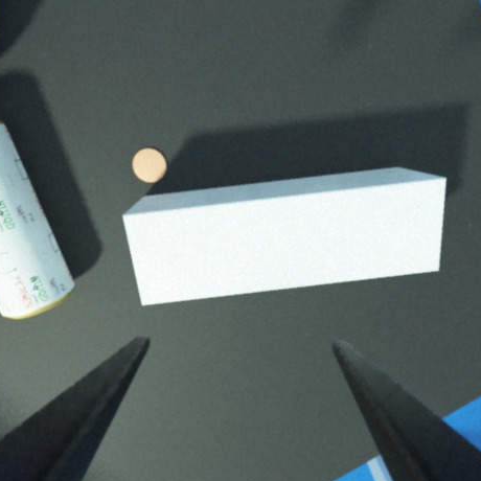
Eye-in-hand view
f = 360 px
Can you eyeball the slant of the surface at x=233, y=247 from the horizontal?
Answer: 0 deg
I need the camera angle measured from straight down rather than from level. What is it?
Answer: 17 deg
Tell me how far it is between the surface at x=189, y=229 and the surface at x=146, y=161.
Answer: 3 inches
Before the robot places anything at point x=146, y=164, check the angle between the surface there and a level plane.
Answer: 0 deg
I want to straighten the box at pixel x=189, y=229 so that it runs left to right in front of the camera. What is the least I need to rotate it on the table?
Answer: 6 deg
